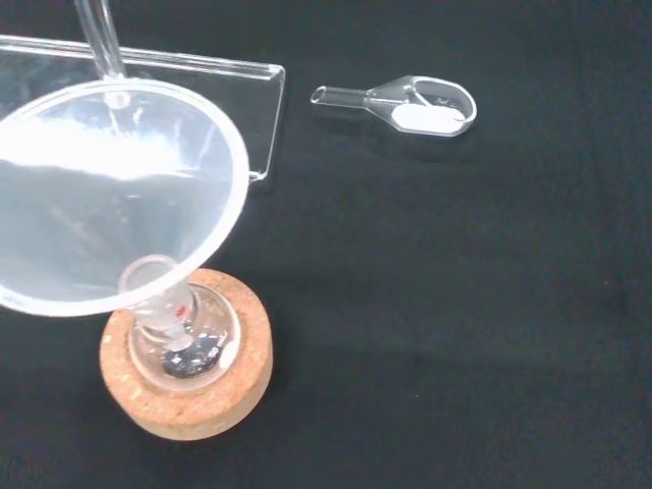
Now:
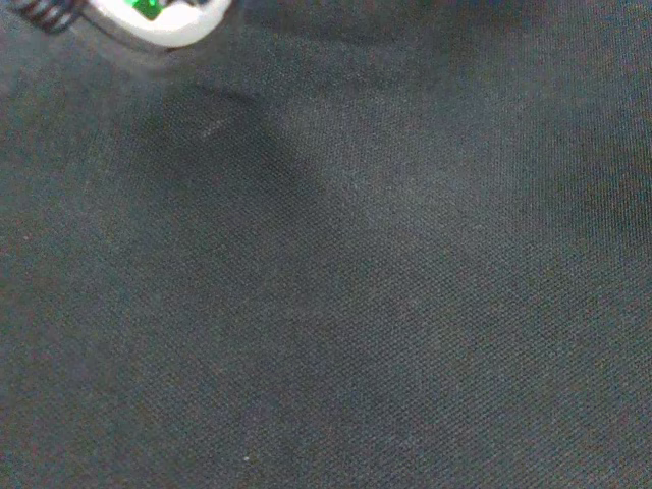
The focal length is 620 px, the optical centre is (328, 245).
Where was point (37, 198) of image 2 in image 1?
[367, 214]
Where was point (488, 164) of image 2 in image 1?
[517, 196]
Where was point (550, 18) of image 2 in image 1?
[535, 144]
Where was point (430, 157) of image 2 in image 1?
[496, 195]
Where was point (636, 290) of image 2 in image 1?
[575, 234]
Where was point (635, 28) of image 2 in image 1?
[569, 145]
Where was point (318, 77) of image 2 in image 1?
[452, 171]
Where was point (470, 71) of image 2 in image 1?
[507, 165]
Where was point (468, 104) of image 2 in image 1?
[507, 176]
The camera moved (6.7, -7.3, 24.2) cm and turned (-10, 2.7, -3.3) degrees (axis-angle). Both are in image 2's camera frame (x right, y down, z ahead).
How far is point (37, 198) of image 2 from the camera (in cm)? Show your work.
In image 1: (367, 214)
Lens distortion: small
Corrected for the turn = (367, 214) rotated by (10, -2.7, 3.3) degrees = (343, 105)
Disparity in x = 343 - 37 = 306 px
Pixels from centre = 343 - 328 = 15 px
Depth = (focal length * move right - pixels from centre * move ahead) / disparity = (620 * 6.7 - 15 * 24.2) / 306 = (4154 - 363) / 306 = 3791 / 306 = 12.4 cm
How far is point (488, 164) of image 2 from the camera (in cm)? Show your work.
In image 1: (517, 196)
Lens distortion: small
Corrected for the turn = (517, 196) rotated by (10, -2.7, 3.3) degrees = (496, 96)
Disparity in y = 96 - 164 = -68 px
Pixels from centre = 96 - 245 = -149 px
Depth = (focal length * move down - pixels from centre * move ahead) / disparity = (620 * (-7.3) - (-149) * 24.2) / (-68) = (-4526 - (-3605.8)) / (-68) = -920.2 / (-68) = 13.5 cm
